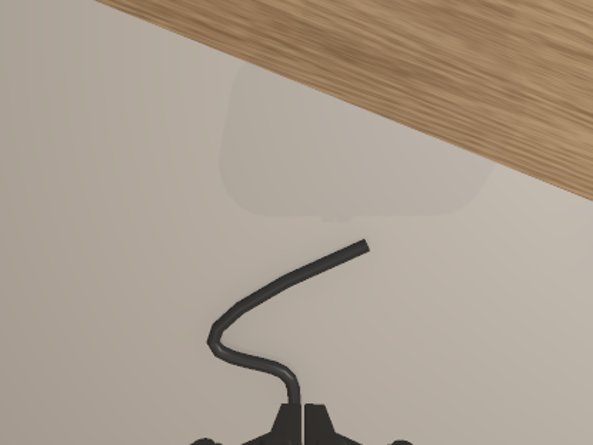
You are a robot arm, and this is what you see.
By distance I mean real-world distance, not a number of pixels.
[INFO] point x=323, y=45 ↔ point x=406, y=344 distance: 146 mm
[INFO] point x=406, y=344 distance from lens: 248 mm
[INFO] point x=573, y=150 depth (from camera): 235 mm
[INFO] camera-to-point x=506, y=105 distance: 232 mm
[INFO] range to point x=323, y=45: 228 mm
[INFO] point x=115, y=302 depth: 245 mm
